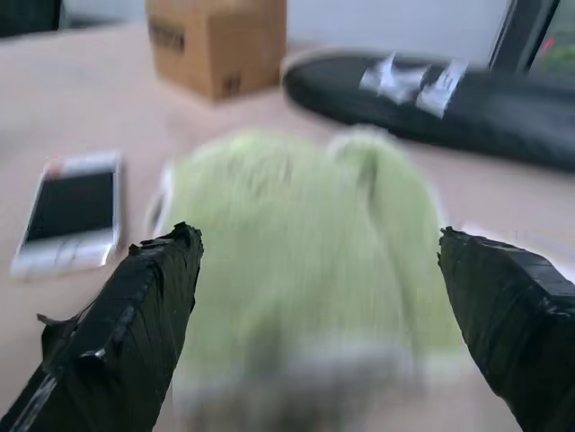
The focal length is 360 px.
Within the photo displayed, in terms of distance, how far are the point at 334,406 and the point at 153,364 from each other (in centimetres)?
9.4

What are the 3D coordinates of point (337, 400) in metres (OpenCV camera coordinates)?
(0.021, 0.072, 0.138)

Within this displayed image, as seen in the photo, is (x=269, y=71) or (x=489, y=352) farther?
(x=269, y=71)

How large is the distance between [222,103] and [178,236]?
1.087 feet

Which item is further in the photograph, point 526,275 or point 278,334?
point 278,334

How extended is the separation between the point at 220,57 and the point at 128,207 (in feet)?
0.67

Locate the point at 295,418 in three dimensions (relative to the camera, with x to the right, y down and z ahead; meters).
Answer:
(0.005, 0.077, 0.133)

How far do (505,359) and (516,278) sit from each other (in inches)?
0.66

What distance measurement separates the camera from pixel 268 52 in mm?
398

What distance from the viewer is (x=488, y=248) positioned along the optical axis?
0.265 ft

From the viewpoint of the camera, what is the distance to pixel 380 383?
5.59 inches

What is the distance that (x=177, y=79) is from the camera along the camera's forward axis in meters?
0.42

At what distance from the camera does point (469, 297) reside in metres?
0.09

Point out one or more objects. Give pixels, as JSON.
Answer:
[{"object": "phone", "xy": [72, 211]}]

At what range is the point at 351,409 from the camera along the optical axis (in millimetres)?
137

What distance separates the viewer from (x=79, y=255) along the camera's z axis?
0.20 m

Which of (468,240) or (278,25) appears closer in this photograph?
(468,240)

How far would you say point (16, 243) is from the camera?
21.4 cm
